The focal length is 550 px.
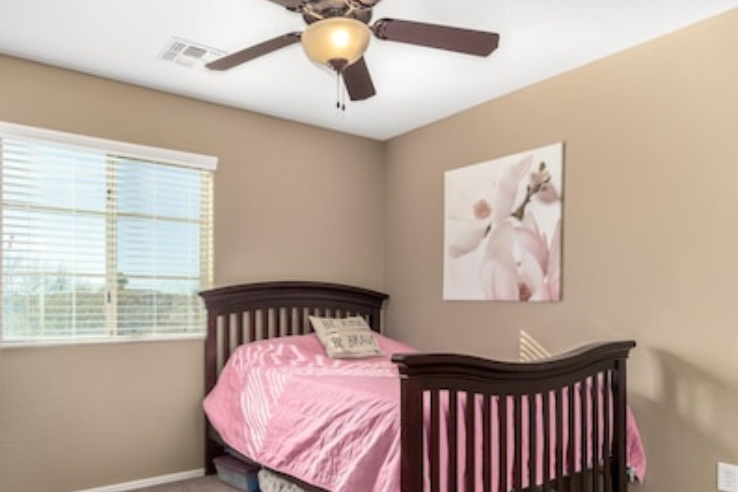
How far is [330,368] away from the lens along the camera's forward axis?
10.5 feet

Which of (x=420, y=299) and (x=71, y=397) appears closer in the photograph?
(x=71, y=397)

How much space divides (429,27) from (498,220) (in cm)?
173

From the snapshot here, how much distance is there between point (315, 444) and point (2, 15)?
8.19 ft

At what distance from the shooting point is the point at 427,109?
3991 mm

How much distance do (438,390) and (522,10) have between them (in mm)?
1790

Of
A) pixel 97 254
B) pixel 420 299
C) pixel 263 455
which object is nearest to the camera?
pixel 263 455

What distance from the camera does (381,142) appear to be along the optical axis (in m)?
4.75

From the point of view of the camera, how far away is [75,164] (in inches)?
127

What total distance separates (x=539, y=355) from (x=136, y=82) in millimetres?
2989

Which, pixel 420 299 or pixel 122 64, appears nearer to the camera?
pixel 122 64

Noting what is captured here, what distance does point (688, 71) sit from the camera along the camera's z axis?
2.90 m

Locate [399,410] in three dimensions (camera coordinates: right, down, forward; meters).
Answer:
(0.11, 0.63, 2.06)

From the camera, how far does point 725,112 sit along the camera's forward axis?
2.76 metres

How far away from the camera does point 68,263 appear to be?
3138mm

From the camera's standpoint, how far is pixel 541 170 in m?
3.47

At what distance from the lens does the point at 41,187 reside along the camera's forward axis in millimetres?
3090

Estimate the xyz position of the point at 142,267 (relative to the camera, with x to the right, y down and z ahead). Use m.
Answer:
(-1.43, 0.14, 3.41)

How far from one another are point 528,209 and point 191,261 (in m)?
2.19

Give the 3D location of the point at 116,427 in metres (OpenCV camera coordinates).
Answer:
(-1.54, 1.11, 3.19)

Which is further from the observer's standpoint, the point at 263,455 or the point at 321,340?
the point at 321,340

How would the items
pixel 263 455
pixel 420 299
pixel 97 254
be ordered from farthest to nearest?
pixel 420 299, pixel 97 254, pixel 263 455

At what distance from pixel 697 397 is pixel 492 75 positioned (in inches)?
80.8
